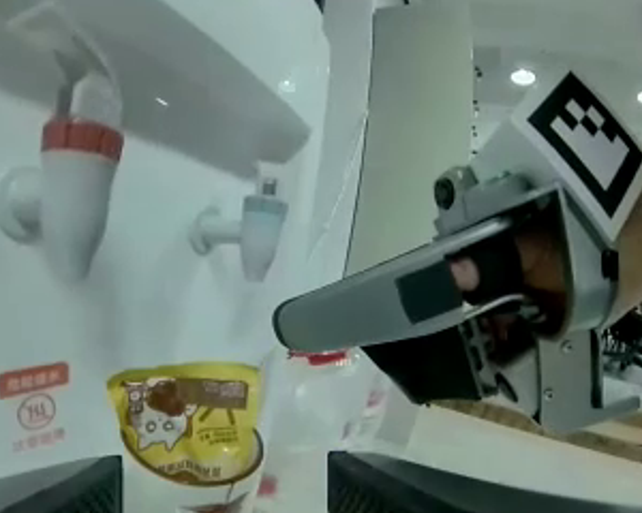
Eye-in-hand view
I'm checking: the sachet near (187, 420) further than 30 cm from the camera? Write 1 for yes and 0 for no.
0
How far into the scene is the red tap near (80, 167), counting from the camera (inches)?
Roughly 2.9 in.
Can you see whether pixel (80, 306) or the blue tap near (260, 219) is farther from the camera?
The blue tap near (260, 219) is the farther one.
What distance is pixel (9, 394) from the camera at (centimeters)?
It's 8.9 cm away.
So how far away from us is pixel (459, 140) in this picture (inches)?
That's 52.1 in.
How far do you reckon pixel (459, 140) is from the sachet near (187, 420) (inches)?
That's roughly 57.2 in.
